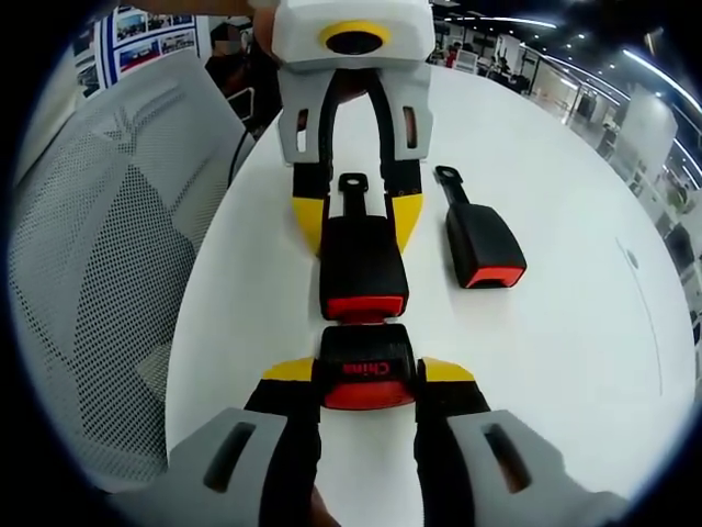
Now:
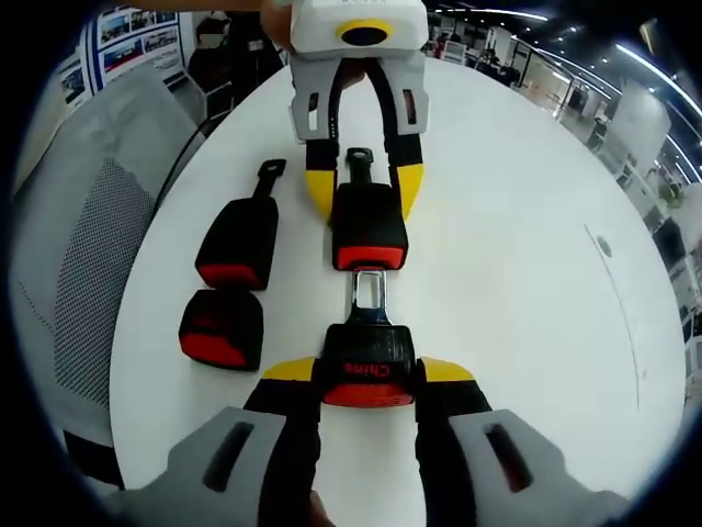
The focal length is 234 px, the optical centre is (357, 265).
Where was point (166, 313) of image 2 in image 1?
[257, 345]
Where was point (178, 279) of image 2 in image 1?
[268, 301]
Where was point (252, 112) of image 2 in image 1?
hidden
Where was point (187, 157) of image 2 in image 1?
[238, 157]
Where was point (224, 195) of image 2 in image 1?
hidden
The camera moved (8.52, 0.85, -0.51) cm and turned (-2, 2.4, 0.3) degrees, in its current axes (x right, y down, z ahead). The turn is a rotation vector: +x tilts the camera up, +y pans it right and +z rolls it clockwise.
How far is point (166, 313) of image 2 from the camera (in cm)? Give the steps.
Same point in image 1: (257, 345)
Lens distortion: too large to triangulate
Depth by eye ≈ 14.0 cm
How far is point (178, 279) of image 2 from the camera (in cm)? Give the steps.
Same point in image 1: (268, 301)
Lens distortion: too large to triangulate
Depth by eye ≈ 15.7 cm
